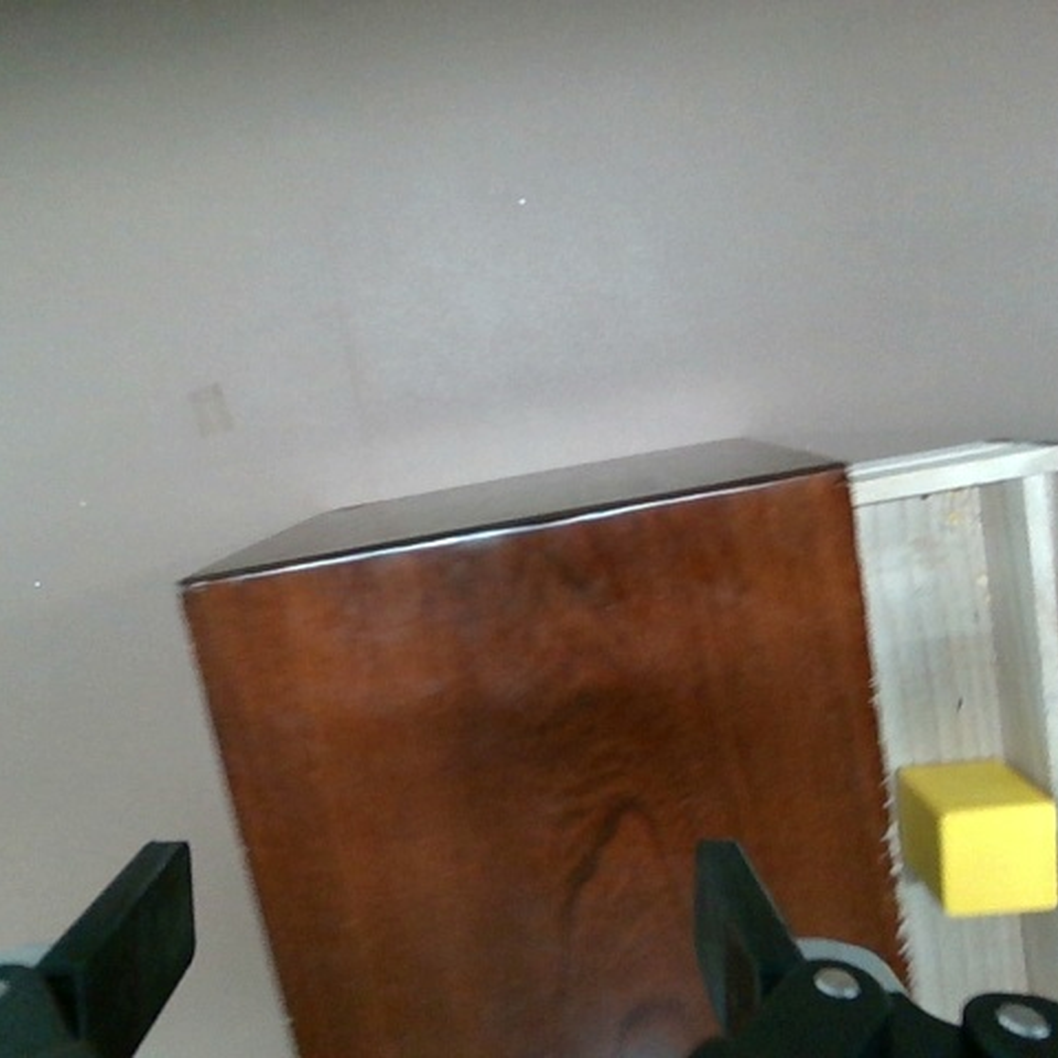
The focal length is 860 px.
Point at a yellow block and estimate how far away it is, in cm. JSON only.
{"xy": [979, 832], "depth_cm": 36.1}
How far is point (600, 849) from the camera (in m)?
0.33
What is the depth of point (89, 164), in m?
0.51
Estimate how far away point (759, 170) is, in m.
0.48
